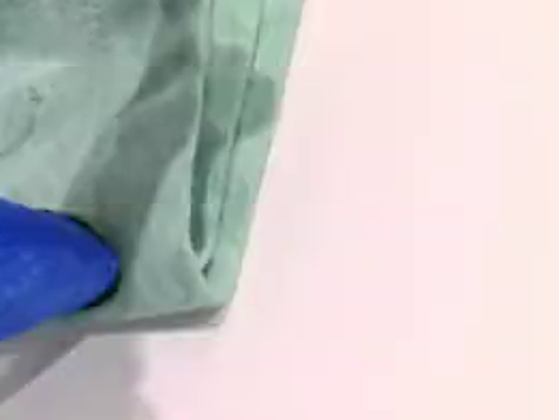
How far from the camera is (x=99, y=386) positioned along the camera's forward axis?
15.9 centimetres

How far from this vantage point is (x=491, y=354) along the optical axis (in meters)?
0.148

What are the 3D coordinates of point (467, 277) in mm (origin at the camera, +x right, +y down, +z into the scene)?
(31, 13, 158)

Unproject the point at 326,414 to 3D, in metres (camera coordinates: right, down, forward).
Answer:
(0.007, 0.036, 0.146)

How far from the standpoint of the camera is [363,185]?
0.176 m

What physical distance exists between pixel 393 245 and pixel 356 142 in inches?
1.17

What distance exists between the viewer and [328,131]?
0.189m

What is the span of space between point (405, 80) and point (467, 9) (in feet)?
0.076

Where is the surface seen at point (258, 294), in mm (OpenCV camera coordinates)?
(-4, 17, 168)

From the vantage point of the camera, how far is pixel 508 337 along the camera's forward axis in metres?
0.150

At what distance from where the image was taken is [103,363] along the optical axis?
162 millimetres

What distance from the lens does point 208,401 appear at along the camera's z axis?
152 mm

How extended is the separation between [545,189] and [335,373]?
5.2cm

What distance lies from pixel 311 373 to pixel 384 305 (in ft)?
0.060

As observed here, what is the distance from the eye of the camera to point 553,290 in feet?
0.509

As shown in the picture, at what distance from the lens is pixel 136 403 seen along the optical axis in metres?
0.155

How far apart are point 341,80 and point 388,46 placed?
0.013 m
